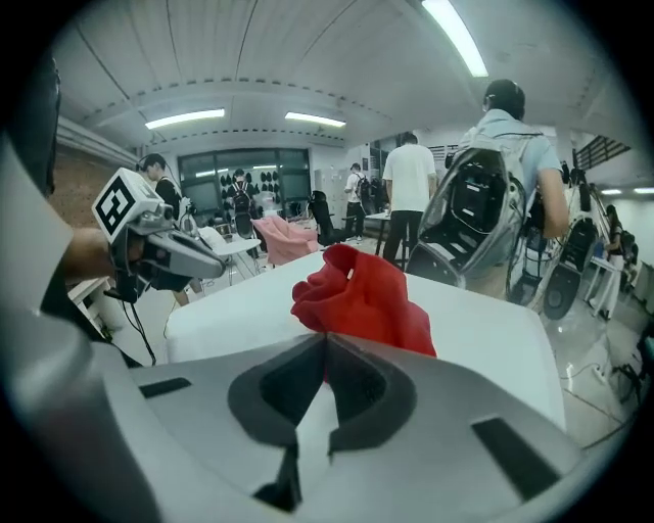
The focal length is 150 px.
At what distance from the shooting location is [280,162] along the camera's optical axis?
3.912 metres

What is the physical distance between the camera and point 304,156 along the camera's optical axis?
4.188 metres

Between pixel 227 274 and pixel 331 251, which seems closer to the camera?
pixel 331 251

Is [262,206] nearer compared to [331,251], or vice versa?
[331,251]

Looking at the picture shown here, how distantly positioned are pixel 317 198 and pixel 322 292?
6.863ft

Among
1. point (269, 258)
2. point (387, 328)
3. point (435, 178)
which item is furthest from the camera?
point (269, 258)

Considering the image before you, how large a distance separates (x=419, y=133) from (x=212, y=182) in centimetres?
976.6

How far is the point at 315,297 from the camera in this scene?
20.9cm

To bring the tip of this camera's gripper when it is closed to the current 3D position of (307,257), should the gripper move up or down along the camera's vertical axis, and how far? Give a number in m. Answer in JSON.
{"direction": "up", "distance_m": 0.055}

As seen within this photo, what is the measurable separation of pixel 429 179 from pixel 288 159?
13.259 feet

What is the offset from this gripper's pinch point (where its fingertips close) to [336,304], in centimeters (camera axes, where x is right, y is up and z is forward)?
(1.9, 0.2, 5.7)

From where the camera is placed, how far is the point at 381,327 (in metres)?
0.162

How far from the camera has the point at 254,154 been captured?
350.0cm

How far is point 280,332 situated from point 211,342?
0.146 meters

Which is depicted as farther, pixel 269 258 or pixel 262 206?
pixel 262 206

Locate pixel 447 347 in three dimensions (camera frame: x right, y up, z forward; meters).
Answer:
(0.213, -0.157, 0.206)

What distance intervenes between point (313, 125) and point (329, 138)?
3.234 ft

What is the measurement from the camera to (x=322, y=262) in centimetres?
59.8

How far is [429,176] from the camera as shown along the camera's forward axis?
4.077ft

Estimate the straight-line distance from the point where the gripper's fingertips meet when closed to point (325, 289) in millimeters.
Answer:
99

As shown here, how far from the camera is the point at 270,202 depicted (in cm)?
359.1

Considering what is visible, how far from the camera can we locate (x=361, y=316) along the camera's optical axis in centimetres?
16.5

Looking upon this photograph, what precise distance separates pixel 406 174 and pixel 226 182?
13.412ft

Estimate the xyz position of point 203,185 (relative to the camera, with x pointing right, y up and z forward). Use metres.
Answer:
(-3.061, 1.839, 3.078)

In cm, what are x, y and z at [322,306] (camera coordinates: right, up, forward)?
(-0.3, -5.3, 16.2)

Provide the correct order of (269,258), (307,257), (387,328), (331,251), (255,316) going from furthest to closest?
(269,258) → (307,257) → (255,316) → (331,251) → (387,328)

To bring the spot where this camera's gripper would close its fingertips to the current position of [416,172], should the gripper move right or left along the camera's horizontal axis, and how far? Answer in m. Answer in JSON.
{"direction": "right", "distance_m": 0.900}
